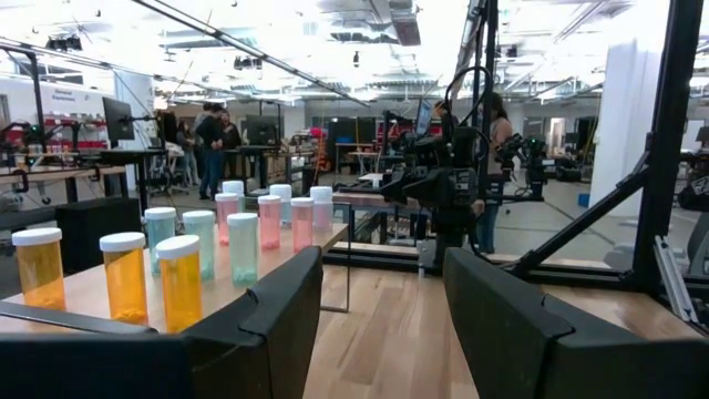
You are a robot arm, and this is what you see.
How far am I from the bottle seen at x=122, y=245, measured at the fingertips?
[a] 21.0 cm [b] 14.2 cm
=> a
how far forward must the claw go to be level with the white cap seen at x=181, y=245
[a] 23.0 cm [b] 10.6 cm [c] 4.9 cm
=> b
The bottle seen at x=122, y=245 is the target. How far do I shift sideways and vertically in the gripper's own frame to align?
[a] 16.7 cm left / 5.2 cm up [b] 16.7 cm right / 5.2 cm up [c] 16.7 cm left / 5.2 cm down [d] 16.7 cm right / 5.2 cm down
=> c
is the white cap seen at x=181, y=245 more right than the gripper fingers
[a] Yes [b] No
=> b
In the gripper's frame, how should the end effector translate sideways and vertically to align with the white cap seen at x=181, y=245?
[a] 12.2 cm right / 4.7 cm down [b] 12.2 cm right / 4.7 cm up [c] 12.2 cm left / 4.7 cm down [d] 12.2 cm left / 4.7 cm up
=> c
